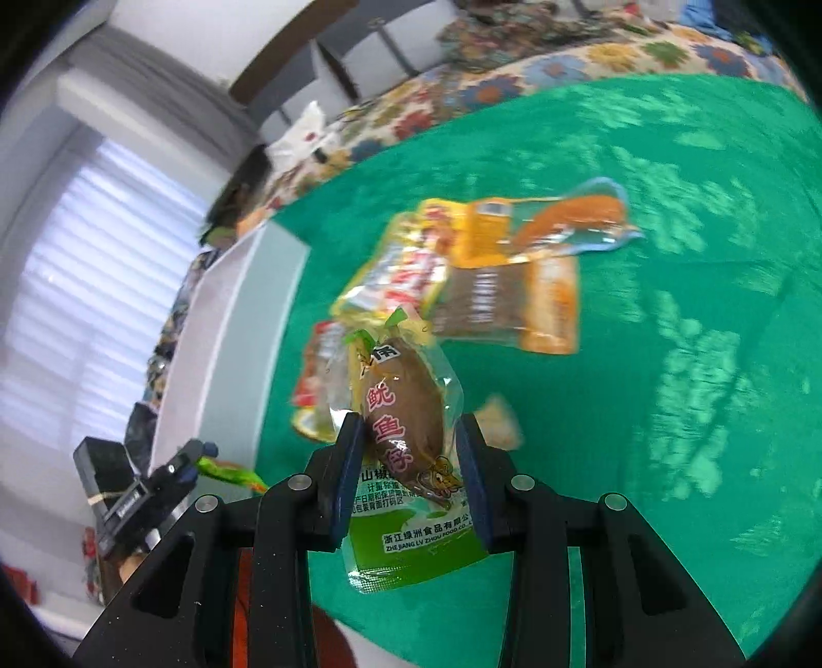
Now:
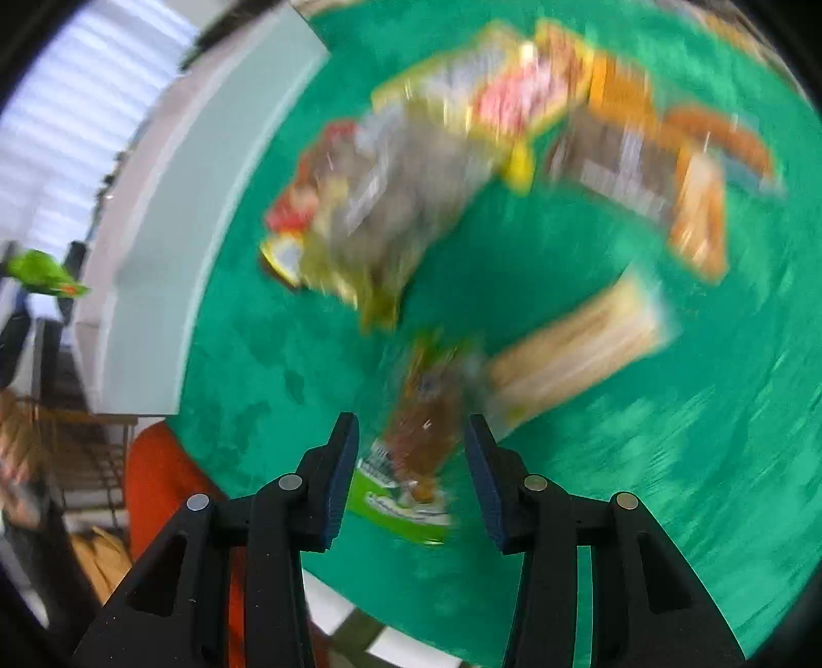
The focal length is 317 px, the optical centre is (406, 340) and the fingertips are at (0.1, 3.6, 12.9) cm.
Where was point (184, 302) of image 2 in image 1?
[247, 457]
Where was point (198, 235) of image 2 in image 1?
[248, 406]
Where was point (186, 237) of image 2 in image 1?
[241, 409]
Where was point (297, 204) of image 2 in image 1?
[308, 387]
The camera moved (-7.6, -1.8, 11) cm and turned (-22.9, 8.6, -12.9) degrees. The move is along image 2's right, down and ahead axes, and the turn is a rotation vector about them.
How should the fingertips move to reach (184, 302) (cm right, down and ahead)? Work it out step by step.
In image 1: (247, 457)
Lens distortion: too large to triangulate
Depth by eye: about 24.6 cm
Right of the camera: about -21.1 cm
Down from the camera: about -3.6 cm
From the fingertips = (right, down, depth) - fingertips = (-21.1, -3.6, 24.6) - (0.1, 3.6, 12.9) = (-21.2, -7.2, 11.7) cm
If I closed now, would that point be between the fingertips? no
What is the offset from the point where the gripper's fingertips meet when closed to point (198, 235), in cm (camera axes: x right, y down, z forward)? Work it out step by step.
In image 1: (248, 406)
Lens distortion: too large to triangulate
Depth by eye: about 23.9 cm
Right of the camera: about -19.6 cm
Down from the camera: about -9.9 cm
From the fingertips = (right, down, depth) - fingertips = (-19.6, -9.9, 23.9) - (0.1, 3.6, 12.9) = (-19.7, -13.5, 11.0) cm
If I closed now, would that point be between the fingertips? no
